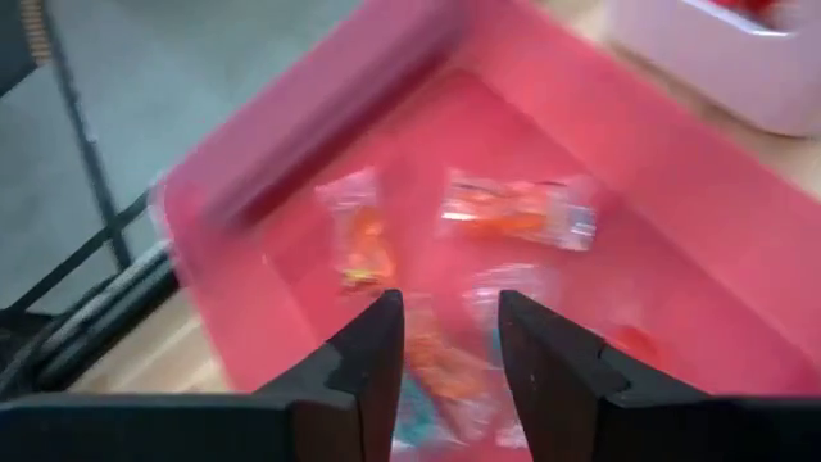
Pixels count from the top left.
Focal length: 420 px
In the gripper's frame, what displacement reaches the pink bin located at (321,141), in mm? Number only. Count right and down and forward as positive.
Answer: (-65, -24, 149)
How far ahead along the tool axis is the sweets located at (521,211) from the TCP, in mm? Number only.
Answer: 88
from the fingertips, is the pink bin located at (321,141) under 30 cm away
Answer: Yes.
